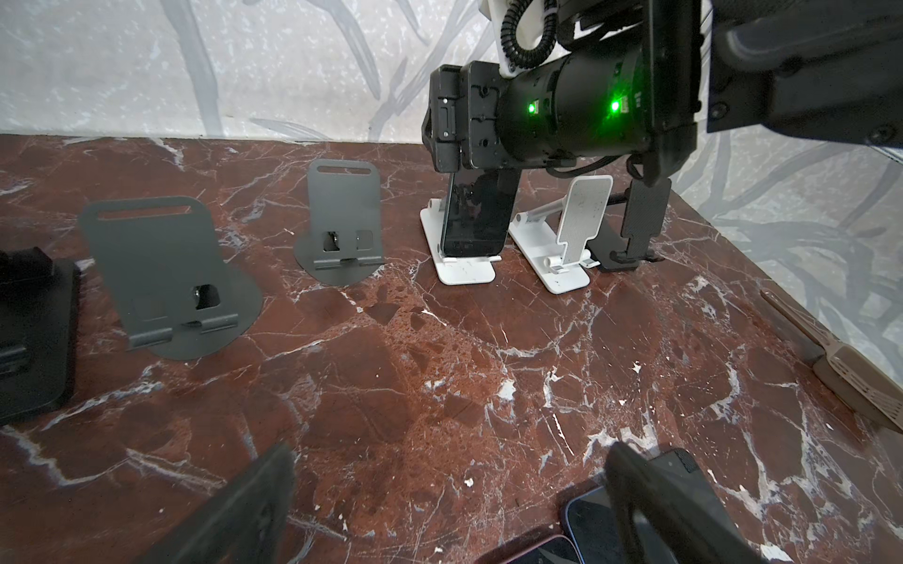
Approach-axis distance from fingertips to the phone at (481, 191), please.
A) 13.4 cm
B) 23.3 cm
B)
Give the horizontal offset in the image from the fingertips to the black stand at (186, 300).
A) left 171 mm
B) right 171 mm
A)
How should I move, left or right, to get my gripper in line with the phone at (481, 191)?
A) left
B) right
B)
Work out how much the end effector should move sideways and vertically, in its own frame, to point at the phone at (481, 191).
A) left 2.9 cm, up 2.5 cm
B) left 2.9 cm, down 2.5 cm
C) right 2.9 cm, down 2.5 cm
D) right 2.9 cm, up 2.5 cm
D)
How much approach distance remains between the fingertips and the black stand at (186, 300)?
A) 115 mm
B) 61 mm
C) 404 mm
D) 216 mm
A)
